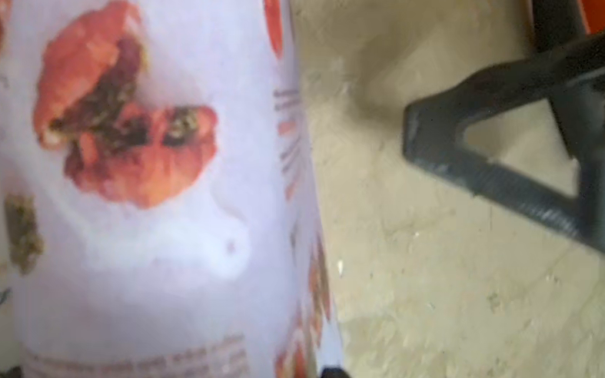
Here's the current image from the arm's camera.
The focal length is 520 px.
Query: How far away does pixel (364, 253) sit from the point where this was shot in inches? Round it.
Result: 7 inches
Query: Could you check if pixel (54, 157) is closer to the camera than 4 inches? (Y/N)
Result: Y
Query: how far away is pixel (152, 306) from the camera in this shot
I need it in inches. Round it.
Result: 3 inches
Query: distance from camera to pixel (589, 210) in inches? Round it.
Result: 3 inches
Query: Could you tell me how far apart pixel (94, 205) and pixel (589, 210) really are in inches? Round it.
Result: 3 inches
